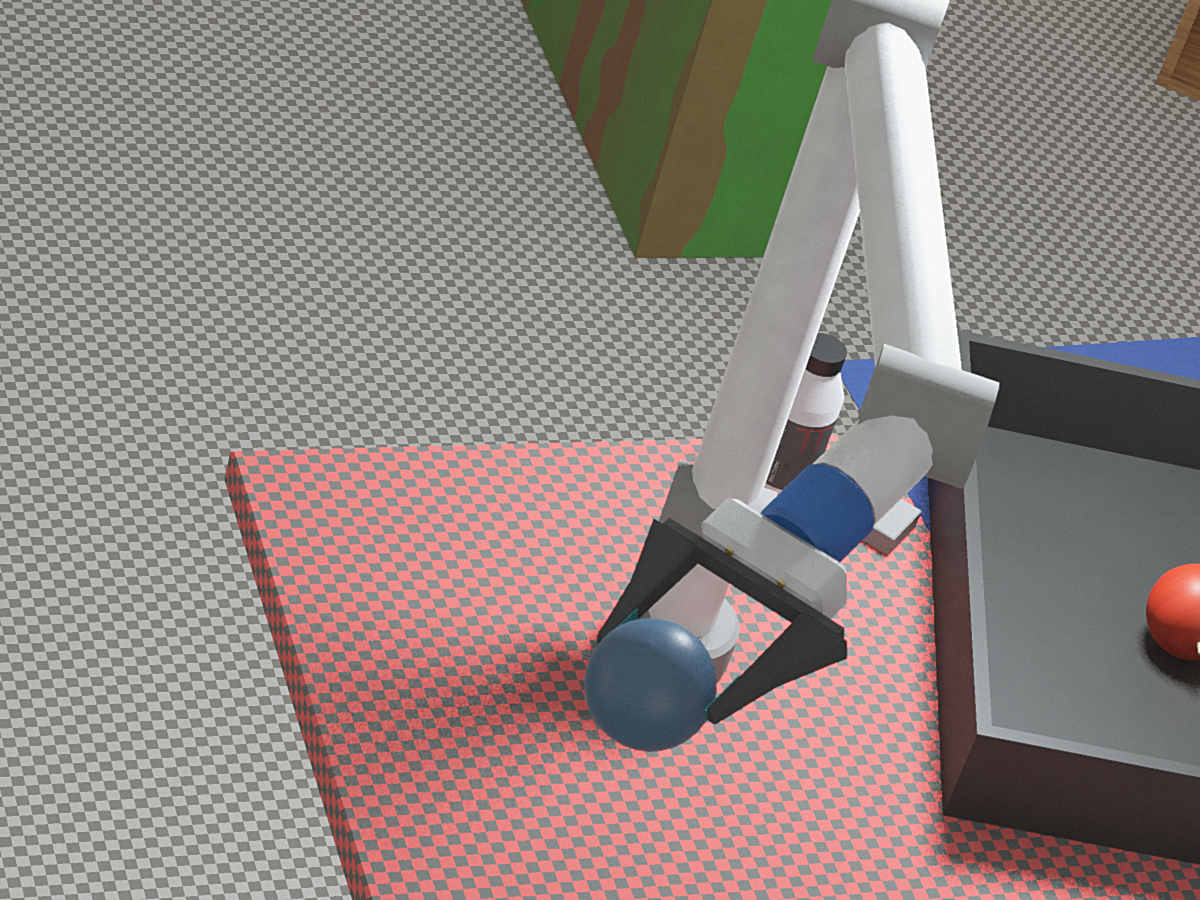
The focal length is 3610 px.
Less than 1 m from the camera: is that where the ball at x=650, y=684 is?
Options: Yes | No
-> No
Less than 8 m from the camera: is that where pixel x=726, y=68 is?
Options: No | Yes
-> Yes
Less than 2 m from the camera: is that where pixel x=314, y=398 is?
Options: No | Yes
-> No
Less than 2 m from the camera: is that where pixel x=582, y=390 is?
Options: No | Yes
-> No
Less than 5 m from the camera: is that where pixel x=1127, y=883 is?
Options: No | Yes
-> Yes
Less than 4 m from the camera: is that where pixel x=1038, y=503 is?
Options: No | Yes
-> Yes
Work out how far the ball at x=650, y=684 is from pixel x=1127, y=883.
Options: 0.3 m | 0.6 m | 0.4 m
-> 0.6 m
What's the range from the camera to pixel x=1079, y=196?
Options: 1.9 m | 6.3 m | 4.2 m | 2.8 m
-> 4.2 m
